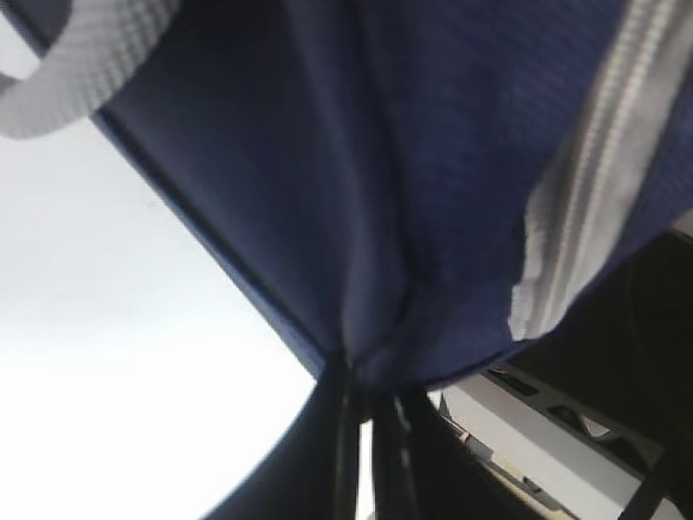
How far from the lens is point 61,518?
0.293m

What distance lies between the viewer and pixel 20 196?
26.4cm

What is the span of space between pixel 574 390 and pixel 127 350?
55.8cm

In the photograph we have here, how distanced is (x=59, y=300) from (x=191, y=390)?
74mm

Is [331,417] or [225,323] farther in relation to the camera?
[225,323]

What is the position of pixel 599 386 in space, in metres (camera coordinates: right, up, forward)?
(0.287, -0.144, 0.672)

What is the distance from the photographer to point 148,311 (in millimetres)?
280

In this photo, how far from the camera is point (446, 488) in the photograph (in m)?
0.073

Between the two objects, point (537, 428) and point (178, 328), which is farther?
point (537, 428)

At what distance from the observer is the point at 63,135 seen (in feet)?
0.854

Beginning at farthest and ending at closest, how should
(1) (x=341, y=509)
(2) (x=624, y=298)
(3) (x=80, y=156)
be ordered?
(2) (x=624, y=298), (3) (x=80, y=156), (1) (x=341, y=509)

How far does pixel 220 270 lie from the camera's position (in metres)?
0.280

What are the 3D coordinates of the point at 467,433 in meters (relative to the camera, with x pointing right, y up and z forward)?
(0.203, -0.290, 0.995)

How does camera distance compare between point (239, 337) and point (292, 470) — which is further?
point (239, 337)

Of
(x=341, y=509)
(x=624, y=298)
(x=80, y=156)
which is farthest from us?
(x=624, y=298)

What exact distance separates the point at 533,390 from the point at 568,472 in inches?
4.13

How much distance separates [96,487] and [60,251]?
0.116 meters

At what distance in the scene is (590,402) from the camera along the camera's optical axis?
67.8 cm

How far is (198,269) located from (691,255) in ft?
2.056

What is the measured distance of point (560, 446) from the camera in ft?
2.487

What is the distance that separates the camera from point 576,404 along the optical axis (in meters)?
0.694

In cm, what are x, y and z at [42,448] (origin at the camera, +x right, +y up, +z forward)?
(-14.4, -8.9, 28.6)

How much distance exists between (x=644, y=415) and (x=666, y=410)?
0.022 m
